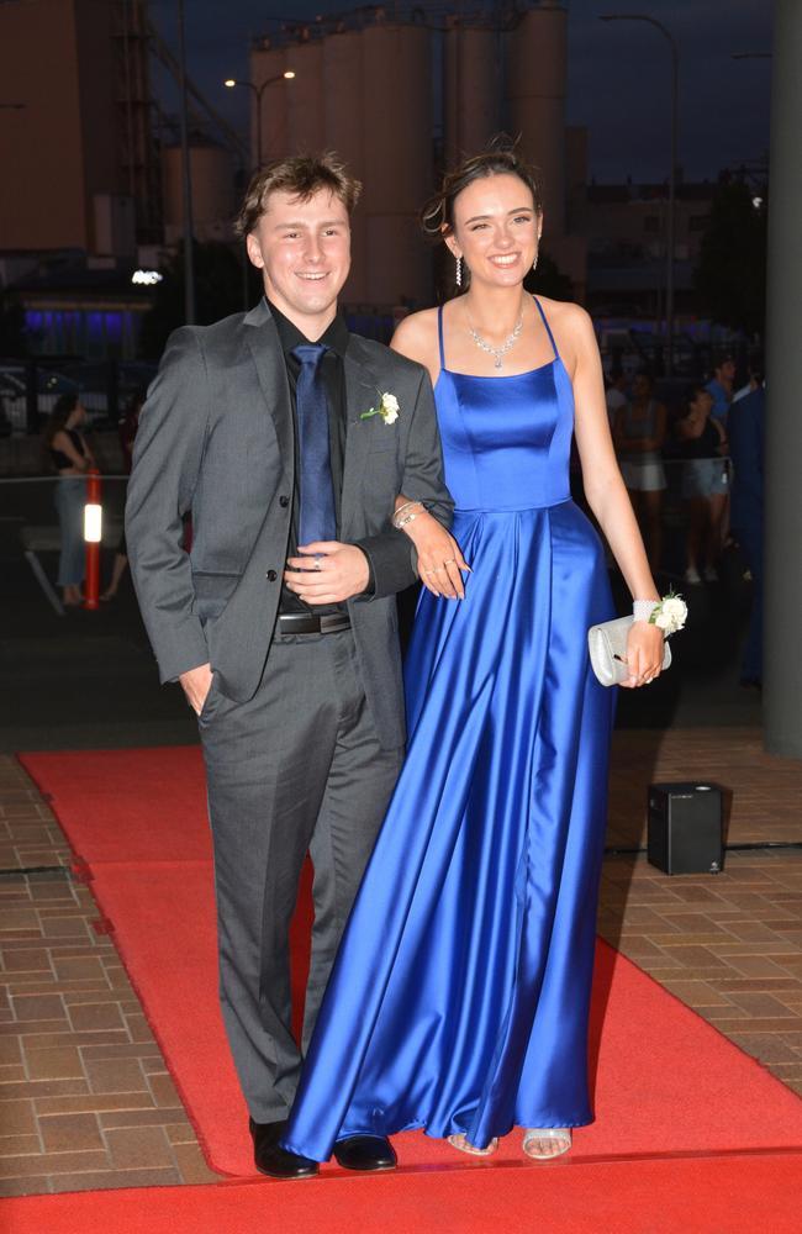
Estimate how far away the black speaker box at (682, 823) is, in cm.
620.3
